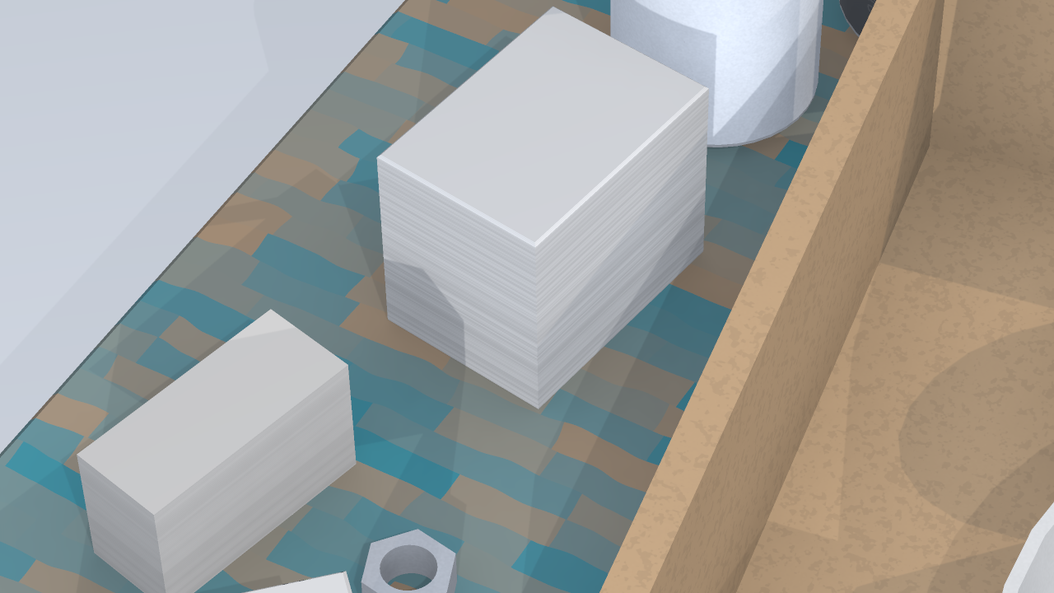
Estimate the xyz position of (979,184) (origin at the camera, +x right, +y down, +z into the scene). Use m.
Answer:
(0.112, -0.028, 0.829)

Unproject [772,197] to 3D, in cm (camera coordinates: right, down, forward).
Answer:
(6.1, -2.5, 83.1)

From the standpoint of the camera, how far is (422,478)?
77.1 centimetres

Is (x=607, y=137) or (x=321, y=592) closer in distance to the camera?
(x=321, y=592)

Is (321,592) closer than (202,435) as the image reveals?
Yes

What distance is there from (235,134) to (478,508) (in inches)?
44.08

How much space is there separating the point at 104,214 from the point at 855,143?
1.127 meters

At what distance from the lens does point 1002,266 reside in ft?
2.657

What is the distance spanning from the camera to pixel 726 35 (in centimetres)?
80.9

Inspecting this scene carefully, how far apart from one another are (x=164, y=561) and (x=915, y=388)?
0.182 metres

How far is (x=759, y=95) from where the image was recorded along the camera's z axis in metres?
0.827

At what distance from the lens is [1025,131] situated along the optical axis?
82.3 cm

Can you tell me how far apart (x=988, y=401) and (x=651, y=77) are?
109 mm

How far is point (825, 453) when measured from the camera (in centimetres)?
77.1

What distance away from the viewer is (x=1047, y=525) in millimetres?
689

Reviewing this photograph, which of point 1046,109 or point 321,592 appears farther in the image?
point 1046,109

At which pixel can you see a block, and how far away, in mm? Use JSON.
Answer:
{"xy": [219, 458], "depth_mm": 731}

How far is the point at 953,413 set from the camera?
2.554 feet
